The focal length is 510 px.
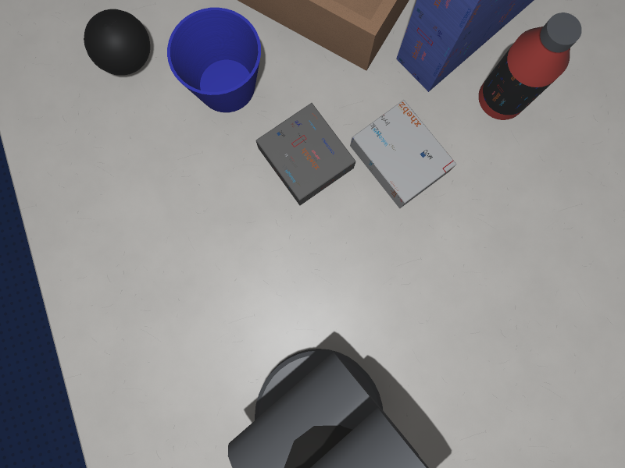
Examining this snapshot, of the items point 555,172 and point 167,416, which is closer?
point 167,416

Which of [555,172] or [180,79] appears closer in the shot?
[180,79]

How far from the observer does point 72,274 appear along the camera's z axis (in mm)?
546

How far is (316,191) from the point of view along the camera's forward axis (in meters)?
0.55

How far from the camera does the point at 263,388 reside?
498mm

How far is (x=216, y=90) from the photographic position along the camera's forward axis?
0.57 m

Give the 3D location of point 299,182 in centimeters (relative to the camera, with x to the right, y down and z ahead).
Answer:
(-1.3, -5.3, 53.5)

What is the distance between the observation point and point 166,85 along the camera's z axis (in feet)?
1.90

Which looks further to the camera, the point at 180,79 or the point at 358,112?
the point at 358,112

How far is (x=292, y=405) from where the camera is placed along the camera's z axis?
36.3cm

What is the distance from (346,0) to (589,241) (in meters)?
0.38

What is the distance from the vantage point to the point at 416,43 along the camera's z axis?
0.53 m

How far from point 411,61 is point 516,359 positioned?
0.34 m

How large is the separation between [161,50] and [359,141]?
253 mm

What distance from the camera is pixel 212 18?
0.52 m

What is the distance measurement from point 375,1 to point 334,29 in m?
0.09

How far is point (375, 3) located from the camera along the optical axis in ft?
1.95

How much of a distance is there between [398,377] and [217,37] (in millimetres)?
406

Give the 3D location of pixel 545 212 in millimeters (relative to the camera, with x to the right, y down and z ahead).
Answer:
(255, -23, 562)

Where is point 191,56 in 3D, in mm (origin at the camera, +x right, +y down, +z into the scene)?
(-128, -189, 546)

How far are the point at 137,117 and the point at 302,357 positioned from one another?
0.32 m
